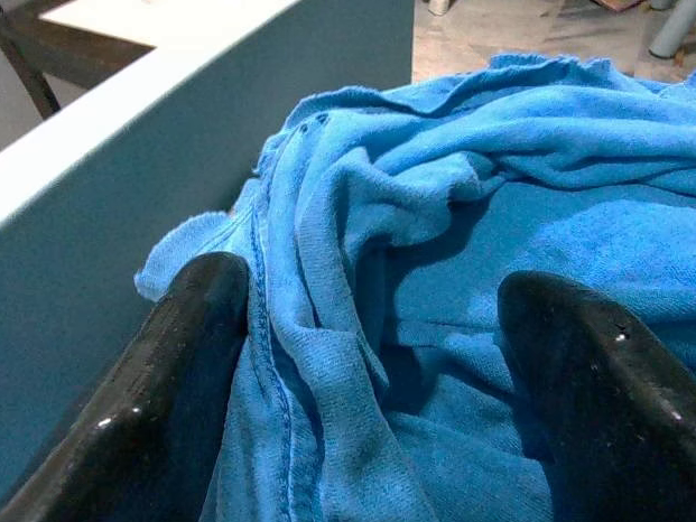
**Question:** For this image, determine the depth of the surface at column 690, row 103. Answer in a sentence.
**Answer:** Its depth is about 127 millimeters.

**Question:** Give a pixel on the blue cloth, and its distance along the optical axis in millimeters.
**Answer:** column 437, row 215, 110 millimeters

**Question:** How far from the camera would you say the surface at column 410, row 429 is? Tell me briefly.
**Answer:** Depth: 99 millimeters.

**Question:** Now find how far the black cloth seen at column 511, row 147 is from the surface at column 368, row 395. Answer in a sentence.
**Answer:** This photo doesn't show any black cloth.

